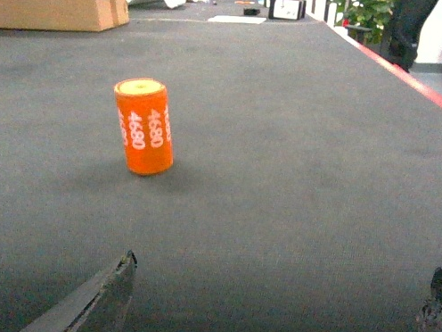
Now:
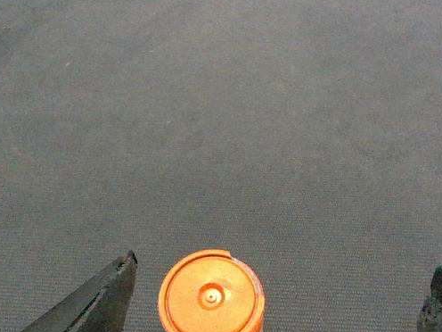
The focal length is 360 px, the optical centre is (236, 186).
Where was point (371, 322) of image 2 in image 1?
[239, 159]
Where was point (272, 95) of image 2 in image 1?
[206, 91]
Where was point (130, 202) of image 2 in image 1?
[105, 124]
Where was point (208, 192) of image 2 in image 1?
hidden
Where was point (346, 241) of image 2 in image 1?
[234, 136]
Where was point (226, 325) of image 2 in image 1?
[144, 95]
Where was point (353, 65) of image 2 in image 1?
[263, 82]
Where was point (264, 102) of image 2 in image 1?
[200, 94]
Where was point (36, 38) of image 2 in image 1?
[50, 70]
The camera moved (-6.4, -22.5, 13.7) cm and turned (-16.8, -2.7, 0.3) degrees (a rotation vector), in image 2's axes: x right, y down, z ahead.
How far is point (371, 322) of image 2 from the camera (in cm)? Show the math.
Match in image 1: (239, 159)
Lens distortion: small
With the camera's turn undone = (239, 159) rotated by (16.8, 2.7, -0.3) degrees = (256, 47)
Parallax in y = 47 - 322 = -275 px
Pixels from centre = 47 - 186 = -139 px
Depth = (focal length · move down - pixels from centre · move ahead) / parallax = (360 · (-22.5) - (-139) · 13.7) / (-275) = (-8100 - (-1904.3)) / (-275) = -6195.7 / (-275) = 22.5 cm
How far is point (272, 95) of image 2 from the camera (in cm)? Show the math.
Match in image 1: (206, 91)
Lens distortion: small
With the camera's turn undone = (206, 91) rotated by (16.8, 2.7, -0.3) degrees = (219, -35)
Parallax in y = -35 - 95 = -130 px
Pixels from centre = -35 - 186 = -221 px
Depth = (focal length · move down - pixels from centre · move ahead) / parallax = (360 · (-22.5) - (-221) · 13.7) / (-130) = (-8100 - (-3027.7)) / (-130) = -5072.3 / (-130) = 39.0 cm
